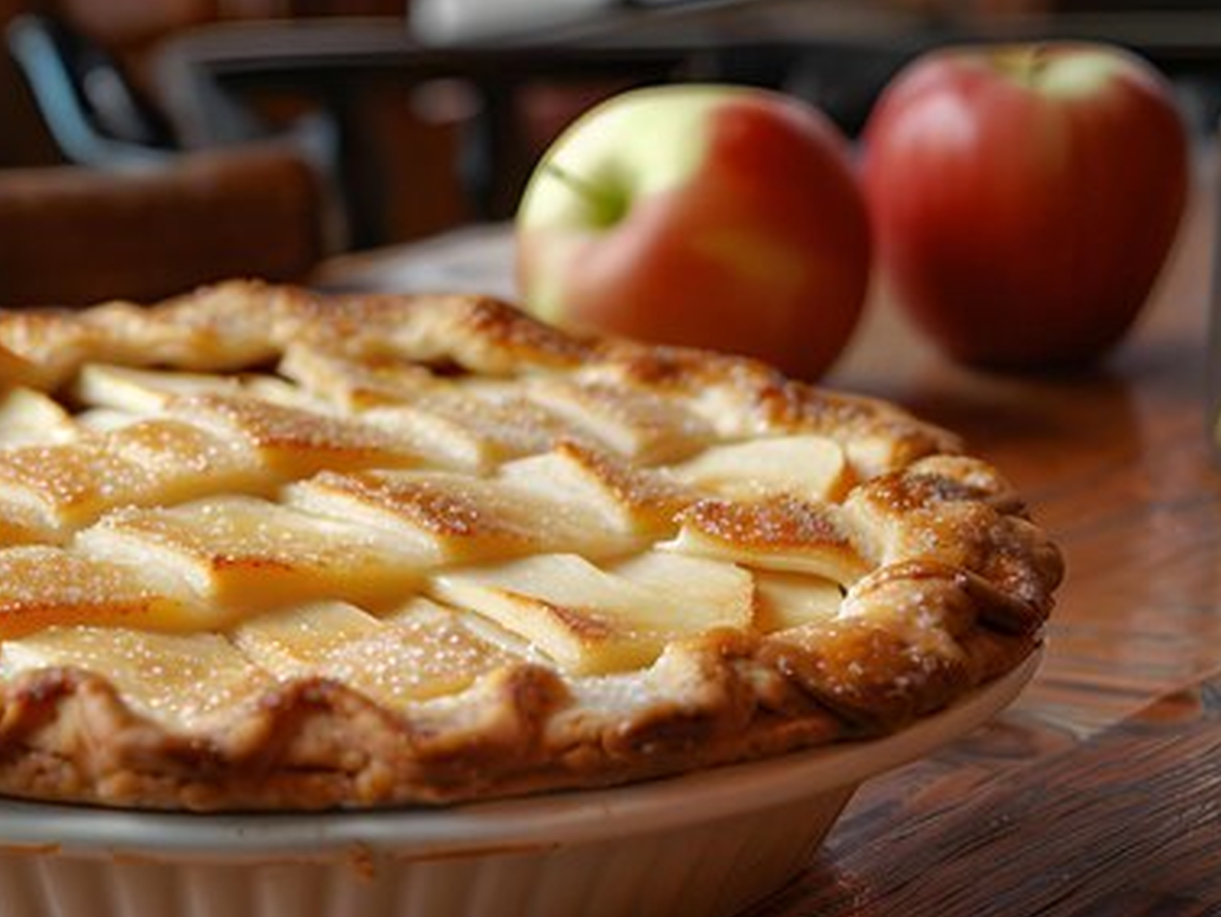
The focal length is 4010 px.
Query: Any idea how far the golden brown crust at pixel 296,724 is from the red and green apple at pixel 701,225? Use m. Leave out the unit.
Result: 0.381
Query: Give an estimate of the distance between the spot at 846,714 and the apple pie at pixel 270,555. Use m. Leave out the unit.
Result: 0.103
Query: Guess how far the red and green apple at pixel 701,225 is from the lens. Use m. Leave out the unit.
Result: 0.929
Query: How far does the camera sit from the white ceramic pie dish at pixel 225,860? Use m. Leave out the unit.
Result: 0.570
